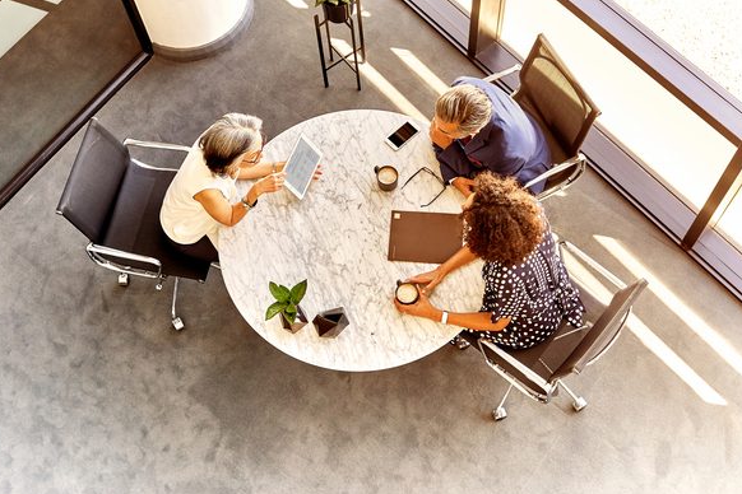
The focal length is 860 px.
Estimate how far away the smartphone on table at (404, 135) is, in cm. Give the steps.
Opposite edges: (389, 146), (414, 125)
Actual size ≈ 14.7 cm
Size in pixels = sqrt((414 - 389)^2 + (146 - 125)^2) = 33 px
Depth = focal length * actual size / size in pixels = 860 * 14.7 / 33 = 383.1 cm
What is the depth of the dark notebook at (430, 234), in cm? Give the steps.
Opposite edges: (389, 237), (463, 237)
Actual size ≈ 31.6 cm
Size in pixels = 463 - 389 = 74 px
Depth = focal length * actual size / size in pixels = 860 * 31.6 / 74 = 367.2 cm
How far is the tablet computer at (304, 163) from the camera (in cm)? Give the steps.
Opposite edges: (313, 144), (289, 191)
Actual size ≈ 23.3 cm
Size in pixels = sqrt((313 - 289)^2 + (191 - 144)^2) = 53 px
Depth = focal length * actual size / size in pixels = 860 * 23.3 / 53 = 378.1 cm
